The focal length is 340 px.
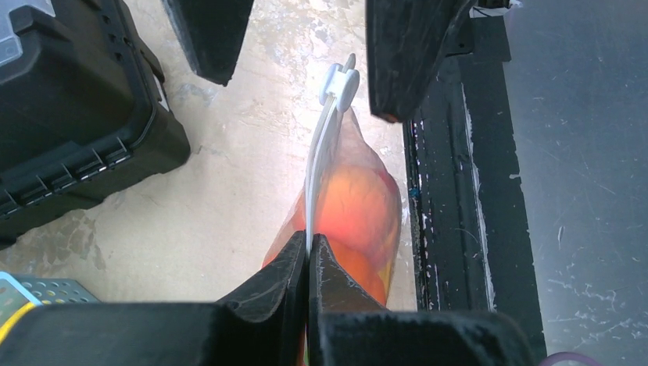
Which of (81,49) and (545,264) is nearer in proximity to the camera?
(81,49)

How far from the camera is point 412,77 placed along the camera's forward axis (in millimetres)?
67

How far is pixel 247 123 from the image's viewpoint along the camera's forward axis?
1.411 feet

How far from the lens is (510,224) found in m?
0.360

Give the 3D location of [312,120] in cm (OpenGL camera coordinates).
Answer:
(-1.4, 7.8, -42.0)

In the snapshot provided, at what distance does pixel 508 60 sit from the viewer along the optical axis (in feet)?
1.331

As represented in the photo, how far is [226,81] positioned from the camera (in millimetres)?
109

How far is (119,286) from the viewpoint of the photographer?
0.396 meters

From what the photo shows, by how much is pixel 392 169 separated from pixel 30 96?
33.1 cm

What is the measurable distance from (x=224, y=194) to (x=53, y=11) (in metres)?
0.228

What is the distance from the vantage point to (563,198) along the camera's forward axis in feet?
1.182

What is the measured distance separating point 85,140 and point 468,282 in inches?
15.51

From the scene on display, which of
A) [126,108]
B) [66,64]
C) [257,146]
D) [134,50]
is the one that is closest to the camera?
[66,64]

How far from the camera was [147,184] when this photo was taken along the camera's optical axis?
42.4 centimetres

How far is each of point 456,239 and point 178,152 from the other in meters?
0.332

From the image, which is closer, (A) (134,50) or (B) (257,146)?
(A) (134,50)

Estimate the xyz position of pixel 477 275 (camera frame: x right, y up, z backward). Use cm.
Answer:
(16.2, -9.8, -35.3)
